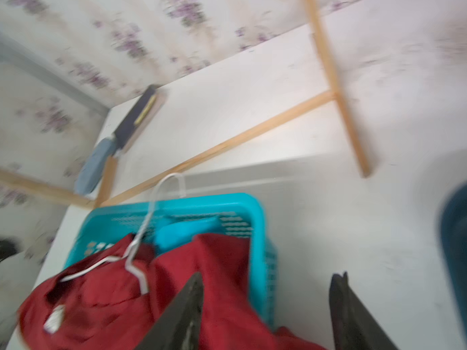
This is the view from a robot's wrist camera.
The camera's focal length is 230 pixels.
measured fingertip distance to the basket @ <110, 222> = 39.0 cm
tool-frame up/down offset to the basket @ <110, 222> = down 17.4 cm
